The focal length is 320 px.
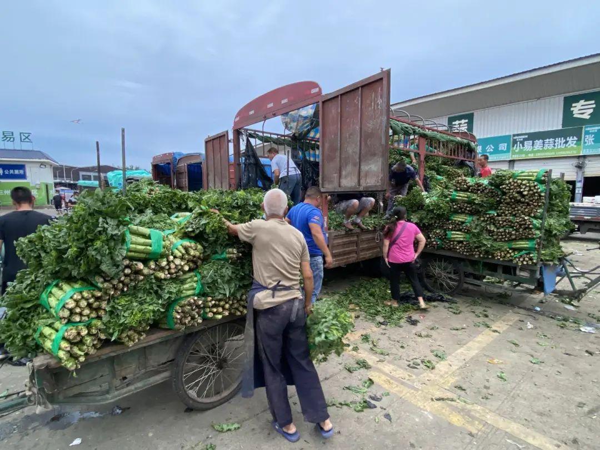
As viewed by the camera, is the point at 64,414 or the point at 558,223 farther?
the point at 558,223

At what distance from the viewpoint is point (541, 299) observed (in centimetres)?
629

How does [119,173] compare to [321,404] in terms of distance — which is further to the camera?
[119,173]

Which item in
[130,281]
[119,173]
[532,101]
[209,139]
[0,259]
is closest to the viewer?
[130,281]

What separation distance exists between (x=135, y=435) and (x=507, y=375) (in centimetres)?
397

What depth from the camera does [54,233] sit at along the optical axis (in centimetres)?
252

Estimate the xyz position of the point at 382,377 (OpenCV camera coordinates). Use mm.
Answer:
(948, 1753, 3664)

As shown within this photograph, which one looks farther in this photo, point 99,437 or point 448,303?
point 448,303

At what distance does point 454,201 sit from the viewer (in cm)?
624

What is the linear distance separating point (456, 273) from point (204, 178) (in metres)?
7.43

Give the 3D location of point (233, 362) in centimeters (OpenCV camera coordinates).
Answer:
(-76, 156, 362)

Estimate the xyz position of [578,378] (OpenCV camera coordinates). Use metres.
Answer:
(3.18, 1.75, 3.64)

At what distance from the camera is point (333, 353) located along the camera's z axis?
4.30 metres

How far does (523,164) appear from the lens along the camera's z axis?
1706cm

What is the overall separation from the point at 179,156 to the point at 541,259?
1187 cm

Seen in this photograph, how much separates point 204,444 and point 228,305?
3.73ft

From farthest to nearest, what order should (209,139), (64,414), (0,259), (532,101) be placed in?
(532,101), (209,139), (0,259), (64,414)

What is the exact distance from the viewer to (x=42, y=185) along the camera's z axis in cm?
2934

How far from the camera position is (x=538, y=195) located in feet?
17.2

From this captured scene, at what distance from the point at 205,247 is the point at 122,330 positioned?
956 mm

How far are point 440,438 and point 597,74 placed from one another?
59.6ft

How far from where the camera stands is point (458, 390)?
11.2ft

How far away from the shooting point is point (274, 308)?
2.68 m
